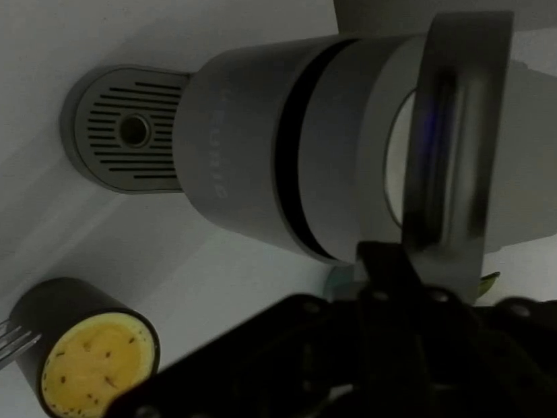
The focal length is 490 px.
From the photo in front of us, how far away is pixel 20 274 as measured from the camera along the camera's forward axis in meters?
0.415

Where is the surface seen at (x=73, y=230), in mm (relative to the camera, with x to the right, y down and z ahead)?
(-178, 19, 436)

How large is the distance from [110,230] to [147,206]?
41 millimetres

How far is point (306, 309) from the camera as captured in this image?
118 millimetres

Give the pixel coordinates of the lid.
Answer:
[459,129]

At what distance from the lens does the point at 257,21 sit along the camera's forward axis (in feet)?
1.703

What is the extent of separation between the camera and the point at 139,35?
0.445m

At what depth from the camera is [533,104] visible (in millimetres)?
294

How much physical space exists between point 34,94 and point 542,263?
0.707 metres

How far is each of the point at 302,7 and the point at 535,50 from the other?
316mm

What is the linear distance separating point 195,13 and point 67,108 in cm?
15.3

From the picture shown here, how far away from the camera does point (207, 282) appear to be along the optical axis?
53.2 centimetres

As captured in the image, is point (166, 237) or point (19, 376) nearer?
point (19, 376)

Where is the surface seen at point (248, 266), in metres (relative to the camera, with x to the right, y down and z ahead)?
(-0.034, 0.066, 0.564)

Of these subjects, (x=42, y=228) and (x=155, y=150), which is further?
(x=155, y=150)

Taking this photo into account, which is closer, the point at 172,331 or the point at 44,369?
the point at 44,369

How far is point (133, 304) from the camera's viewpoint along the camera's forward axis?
0.483m

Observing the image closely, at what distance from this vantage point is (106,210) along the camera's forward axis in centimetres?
45.1
